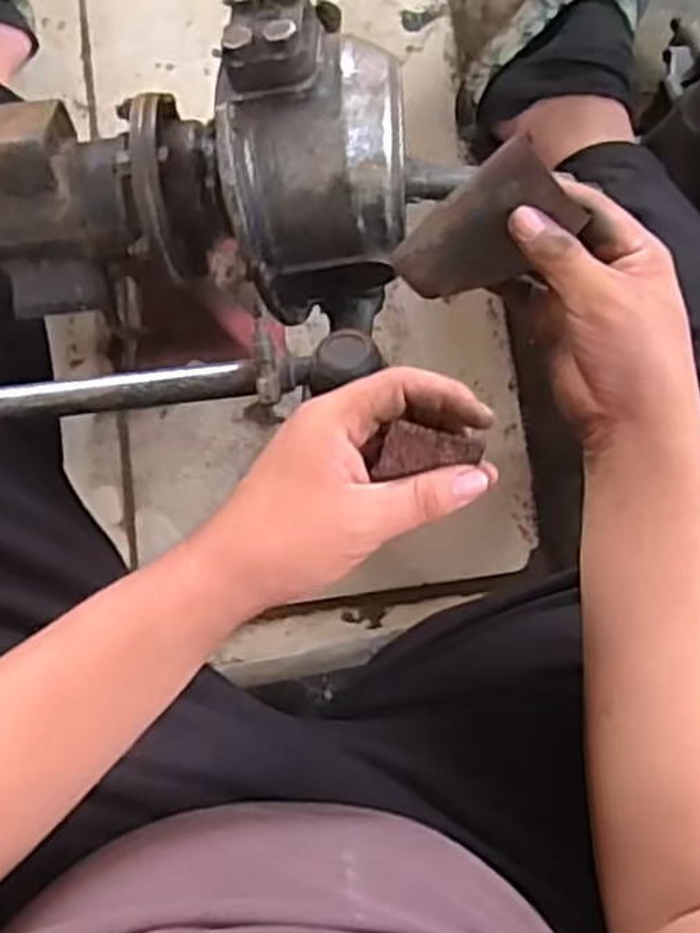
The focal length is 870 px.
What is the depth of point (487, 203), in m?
0.45
